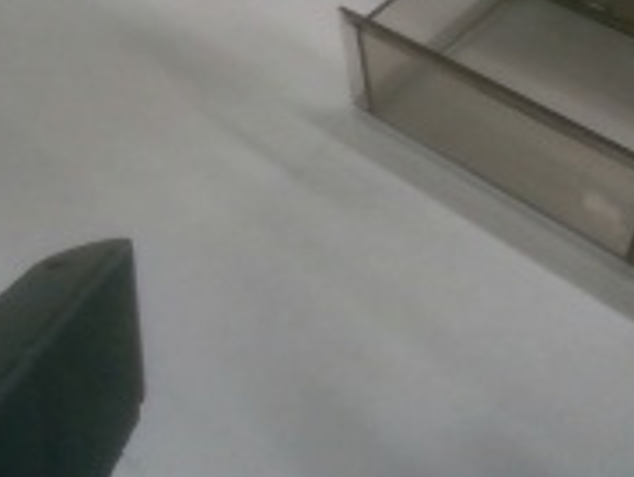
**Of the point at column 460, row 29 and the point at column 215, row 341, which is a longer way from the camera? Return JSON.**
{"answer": "point at column 460, row 29"}

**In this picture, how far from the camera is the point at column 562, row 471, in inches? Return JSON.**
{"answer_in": 5.3}

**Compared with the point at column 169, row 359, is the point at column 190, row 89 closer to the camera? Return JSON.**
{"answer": false}

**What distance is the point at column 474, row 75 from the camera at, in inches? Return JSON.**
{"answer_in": 6.4}

